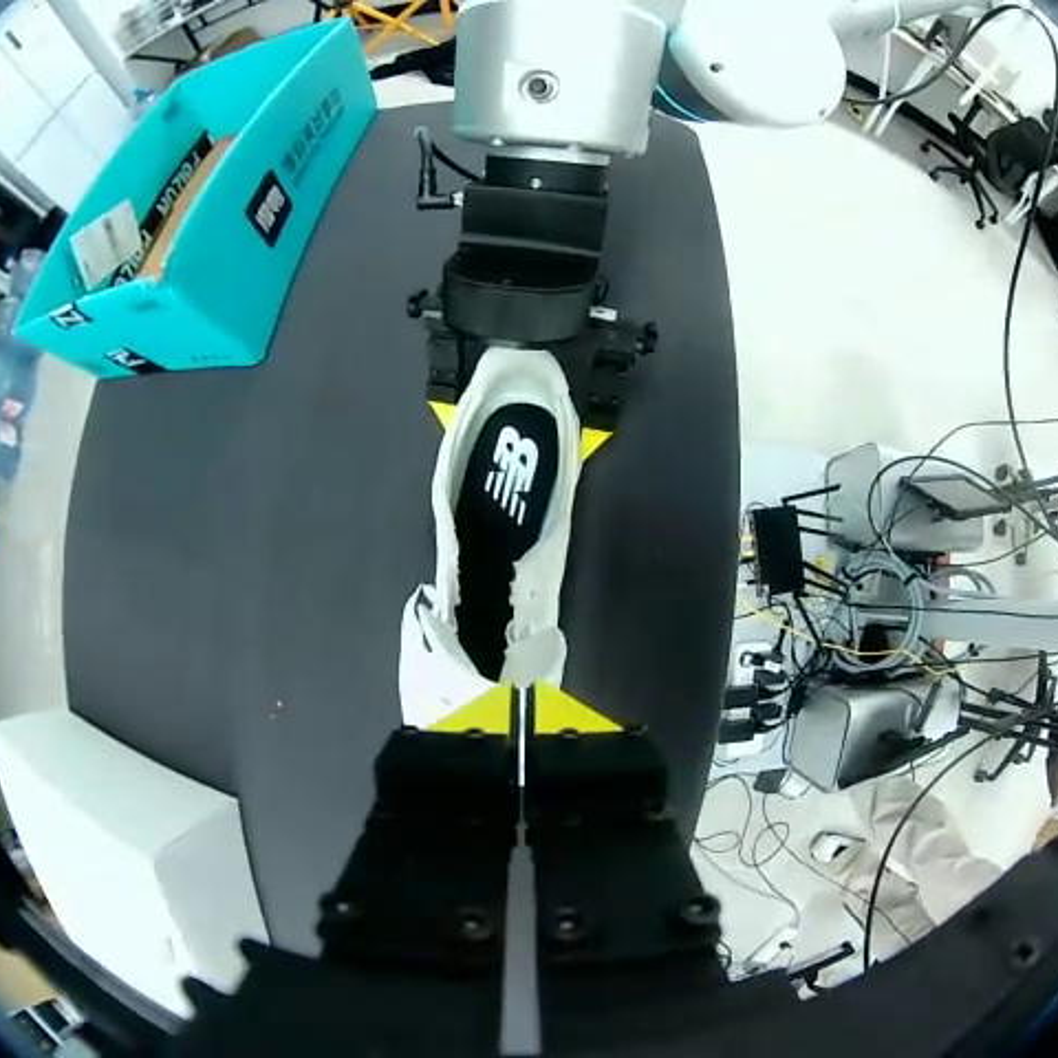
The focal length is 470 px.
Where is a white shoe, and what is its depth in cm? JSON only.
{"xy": [510, 452], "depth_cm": 30.3}
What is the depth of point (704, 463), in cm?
33.8
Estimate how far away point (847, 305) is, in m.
1.165
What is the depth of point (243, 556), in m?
0.338
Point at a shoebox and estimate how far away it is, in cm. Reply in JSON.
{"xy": [166, 274], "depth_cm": 21.0}
